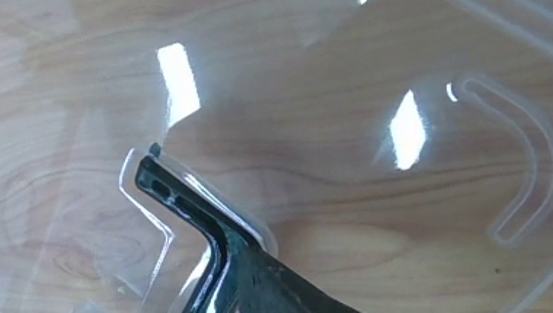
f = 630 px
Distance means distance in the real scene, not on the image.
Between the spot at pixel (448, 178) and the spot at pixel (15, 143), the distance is 5.7 inches.
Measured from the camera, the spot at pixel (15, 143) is 8.3 inches away.
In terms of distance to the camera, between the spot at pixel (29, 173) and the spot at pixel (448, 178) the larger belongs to the spot at pixel (29, 173).
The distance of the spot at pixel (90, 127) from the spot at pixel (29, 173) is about 1.5 inches.
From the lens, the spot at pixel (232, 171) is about 6.8 inches away.
